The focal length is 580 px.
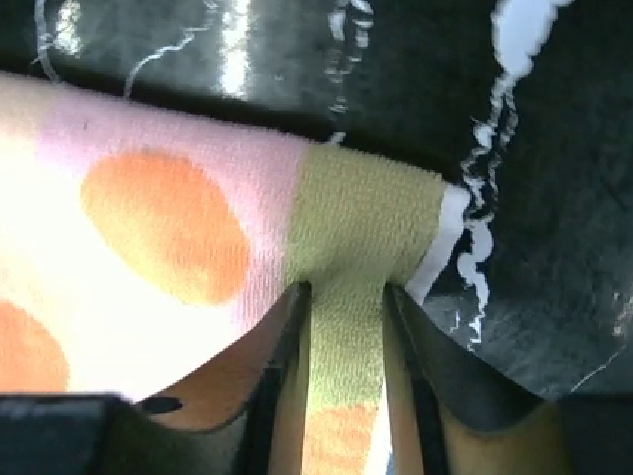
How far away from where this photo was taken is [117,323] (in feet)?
0.568

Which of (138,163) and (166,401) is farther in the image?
(138,163)

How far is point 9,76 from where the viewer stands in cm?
15.2

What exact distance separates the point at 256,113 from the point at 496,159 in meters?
0.057

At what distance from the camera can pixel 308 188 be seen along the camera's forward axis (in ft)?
0.449

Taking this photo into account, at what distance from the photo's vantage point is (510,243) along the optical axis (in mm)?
138

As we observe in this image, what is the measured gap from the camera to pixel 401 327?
0.369ft

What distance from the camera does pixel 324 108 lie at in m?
0.134

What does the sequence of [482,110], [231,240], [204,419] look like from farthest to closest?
[231,240] → [482,110] → [204,419]

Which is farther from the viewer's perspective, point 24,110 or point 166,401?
point 24,110

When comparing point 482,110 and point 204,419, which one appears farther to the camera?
point 482,110

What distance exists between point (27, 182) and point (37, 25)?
4.0 cm

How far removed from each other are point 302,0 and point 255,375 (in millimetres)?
80

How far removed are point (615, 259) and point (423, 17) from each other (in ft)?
0.236

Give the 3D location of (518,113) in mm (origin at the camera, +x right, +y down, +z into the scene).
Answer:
(44, -27, 123)

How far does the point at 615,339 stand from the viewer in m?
0.143

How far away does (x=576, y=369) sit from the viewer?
0.150m

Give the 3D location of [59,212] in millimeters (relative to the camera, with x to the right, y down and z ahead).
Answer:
(-68, -7, 156)

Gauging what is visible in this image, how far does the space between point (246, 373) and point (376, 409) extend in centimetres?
8.4

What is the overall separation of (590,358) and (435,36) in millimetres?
92

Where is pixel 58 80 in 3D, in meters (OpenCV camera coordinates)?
(-0.066, -0.040, 0.150)

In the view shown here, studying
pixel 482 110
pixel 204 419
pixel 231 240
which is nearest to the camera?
pixel 204 419

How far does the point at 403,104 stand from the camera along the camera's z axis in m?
0.129
